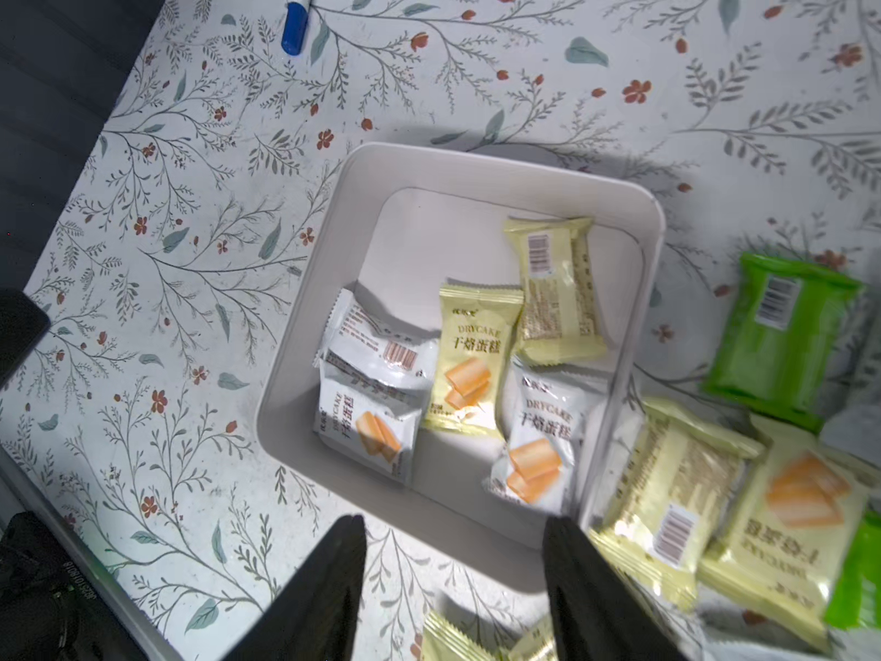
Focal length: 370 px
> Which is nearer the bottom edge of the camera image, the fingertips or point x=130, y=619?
point x=130, y=619
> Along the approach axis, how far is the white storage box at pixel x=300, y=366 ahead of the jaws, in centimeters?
14 cm
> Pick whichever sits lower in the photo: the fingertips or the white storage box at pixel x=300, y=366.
the fingertips
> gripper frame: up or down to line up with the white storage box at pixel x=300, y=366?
down
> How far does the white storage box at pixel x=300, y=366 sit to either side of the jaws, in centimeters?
11 cm to the left
